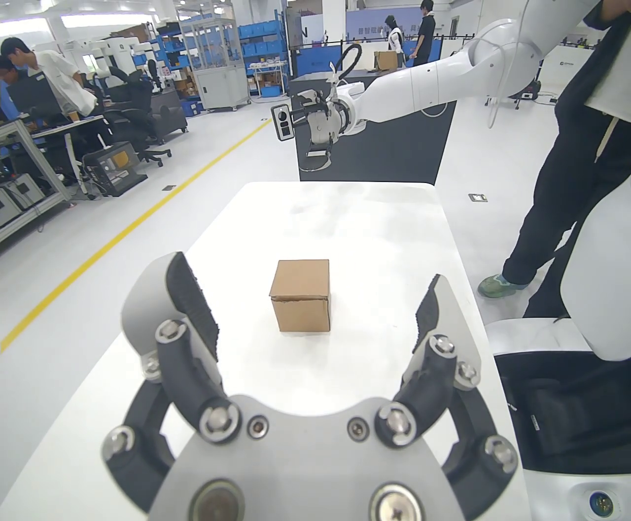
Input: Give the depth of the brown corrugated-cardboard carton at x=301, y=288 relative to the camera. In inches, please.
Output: About 13.1in
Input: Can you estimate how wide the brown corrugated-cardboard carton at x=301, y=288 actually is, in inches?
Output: About 3.2in
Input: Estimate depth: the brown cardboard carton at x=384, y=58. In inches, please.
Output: About 43.6in
